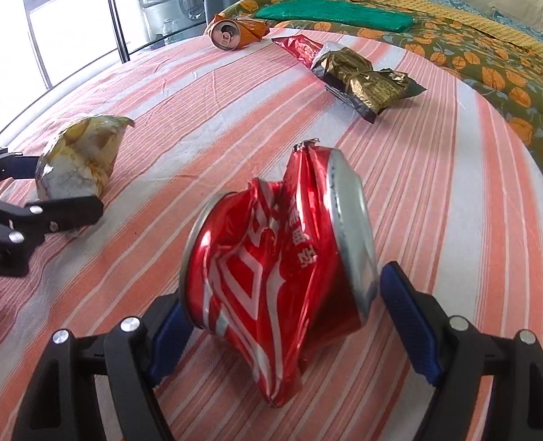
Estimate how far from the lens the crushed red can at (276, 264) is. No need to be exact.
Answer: The camera is 3 in from the crushed red can at (276, 264).
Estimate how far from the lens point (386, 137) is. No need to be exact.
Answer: The camera is 7 in from point (386, 137).
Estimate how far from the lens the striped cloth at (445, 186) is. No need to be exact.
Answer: The camera is 6 in from the striped cloth at (445, 186).
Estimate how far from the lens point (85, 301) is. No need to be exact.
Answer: The camera is 4 in from point (85, 301).
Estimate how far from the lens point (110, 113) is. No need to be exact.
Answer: The camera is 10 in from point (110, 113).
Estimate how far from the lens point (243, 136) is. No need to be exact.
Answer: The camera is 7 in from point (243, 136).
